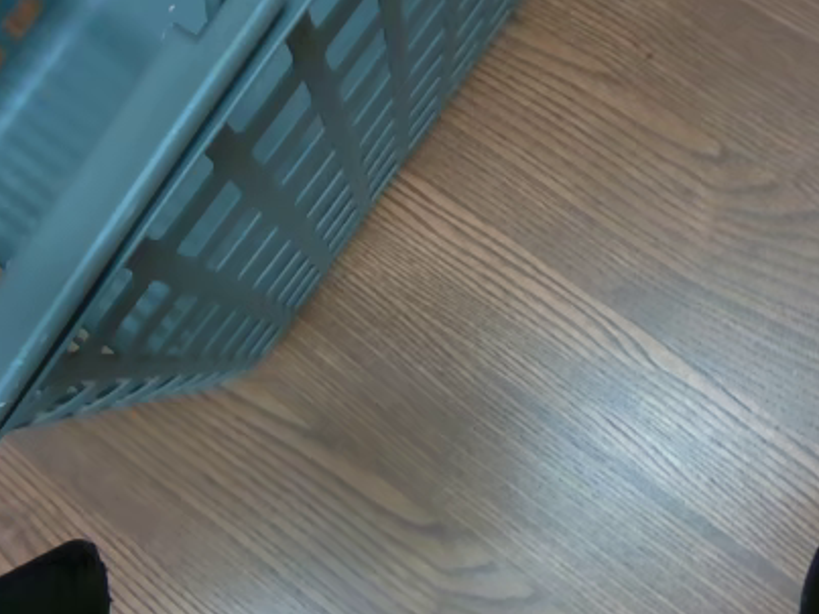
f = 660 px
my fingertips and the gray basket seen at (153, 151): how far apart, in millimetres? 106
